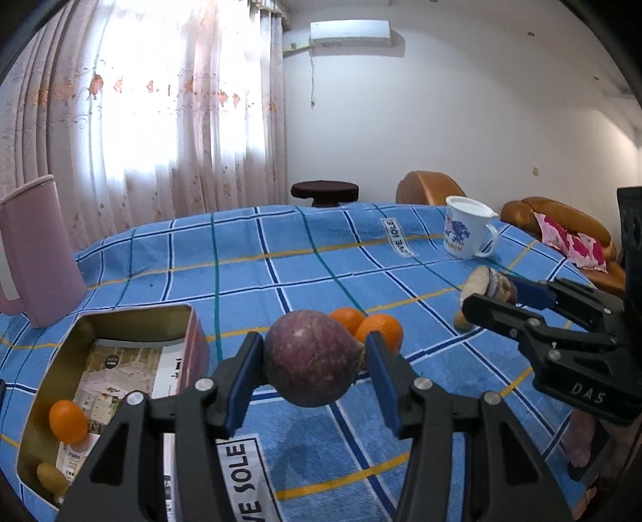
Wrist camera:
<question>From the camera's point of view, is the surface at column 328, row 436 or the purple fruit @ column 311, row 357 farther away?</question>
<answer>the surface at column 328, row 436</answer>
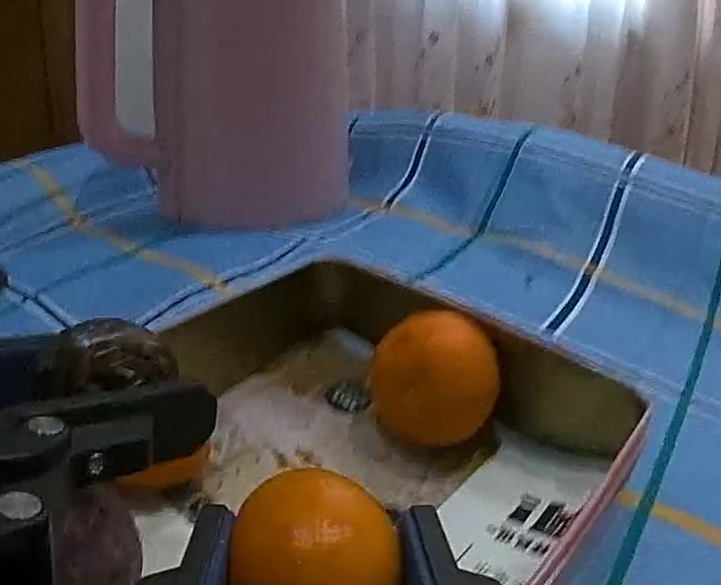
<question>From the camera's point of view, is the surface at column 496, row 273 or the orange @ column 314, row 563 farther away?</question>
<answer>the surface at column 496, row 273</answer>
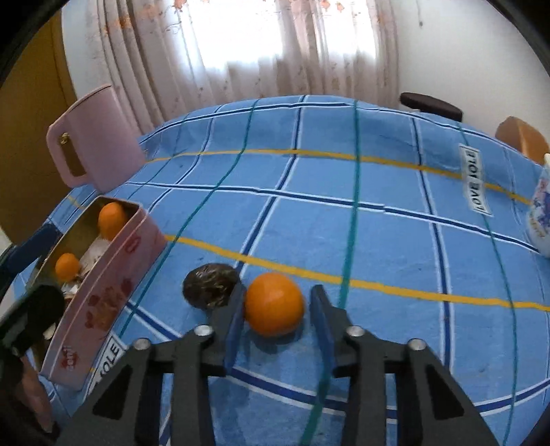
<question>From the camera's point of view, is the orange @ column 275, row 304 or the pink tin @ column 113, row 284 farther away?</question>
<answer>the pink tin</answer>
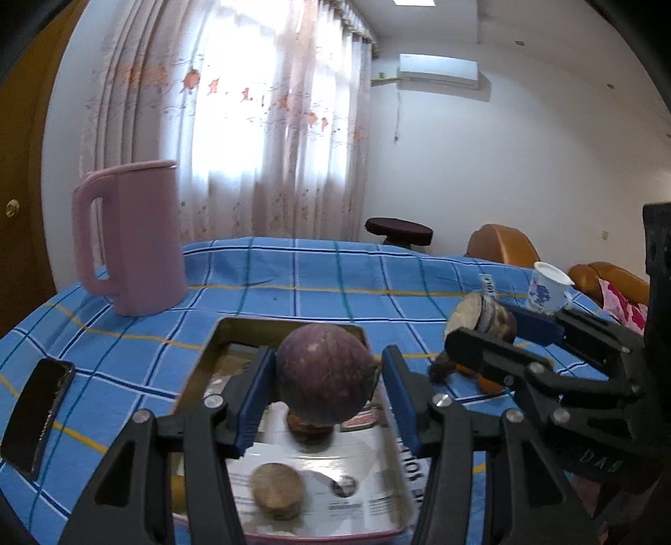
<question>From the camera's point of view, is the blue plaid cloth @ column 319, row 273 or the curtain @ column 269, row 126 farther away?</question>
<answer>the curtain</answer>
